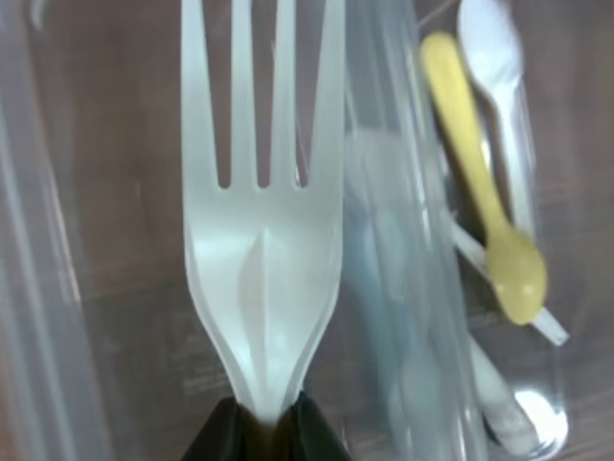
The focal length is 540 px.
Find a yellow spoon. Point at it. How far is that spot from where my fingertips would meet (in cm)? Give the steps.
Where the fingertips would meet: pixel (266, 424), depth ≈ 9.5 cm
Yellow spoon: pixel (513, 258), depth ≈ 28.0 cm
Forward = object depth − fingertip depth = 28.0 − 9.5 = 18.5 cm
Right of the fingertips ≈ 12.7 cm
Down from the fingertips ≈ -2.0 cm
Straight-line distance = √(forward² + right² + down²) = √(18.5² + 12.7² + (-2.0)²) = 22.5 cm
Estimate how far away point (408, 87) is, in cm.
27.3
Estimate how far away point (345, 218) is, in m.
0.265
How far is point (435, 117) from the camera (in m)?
0.279
